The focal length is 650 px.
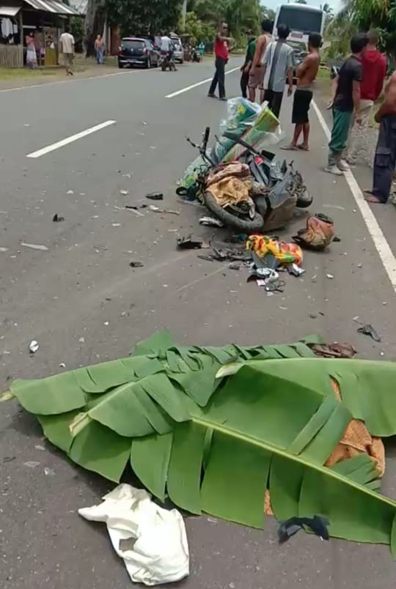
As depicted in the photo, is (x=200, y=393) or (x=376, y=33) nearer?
(x=200, y=393)

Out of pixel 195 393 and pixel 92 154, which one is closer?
pixel 195 393

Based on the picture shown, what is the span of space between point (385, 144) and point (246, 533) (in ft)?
22.4

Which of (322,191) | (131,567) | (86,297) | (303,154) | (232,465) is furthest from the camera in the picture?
(303,154)

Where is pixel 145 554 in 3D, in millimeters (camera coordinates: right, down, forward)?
(-209, 1040, 2598)

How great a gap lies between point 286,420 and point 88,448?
0.98 metres

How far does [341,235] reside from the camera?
734cm

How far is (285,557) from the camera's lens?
278 cm

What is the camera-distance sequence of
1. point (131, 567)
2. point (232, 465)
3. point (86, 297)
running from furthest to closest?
point (86, 297)
point (232, 465)
point (131, 567)

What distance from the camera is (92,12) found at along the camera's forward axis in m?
41.1

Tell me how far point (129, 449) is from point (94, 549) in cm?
51

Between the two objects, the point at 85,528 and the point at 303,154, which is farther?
the point at 303,154

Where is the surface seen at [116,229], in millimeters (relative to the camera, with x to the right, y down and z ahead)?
(-861, -683, 6859)

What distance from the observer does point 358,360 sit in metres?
3.78

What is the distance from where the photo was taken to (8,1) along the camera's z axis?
31.7m

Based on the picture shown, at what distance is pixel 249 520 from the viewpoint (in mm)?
2936

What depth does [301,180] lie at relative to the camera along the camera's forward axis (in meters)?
7.85

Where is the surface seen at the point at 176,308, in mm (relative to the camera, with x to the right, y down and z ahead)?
(-168, 105, 5059)

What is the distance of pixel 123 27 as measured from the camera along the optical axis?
45.0 meters

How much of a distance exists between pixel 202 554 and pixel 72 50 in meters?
29.0

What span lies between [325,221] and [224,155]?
176 cm

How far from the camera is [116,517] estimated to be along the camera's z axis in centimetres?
277

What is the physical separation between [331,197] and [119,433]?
6.68 metres
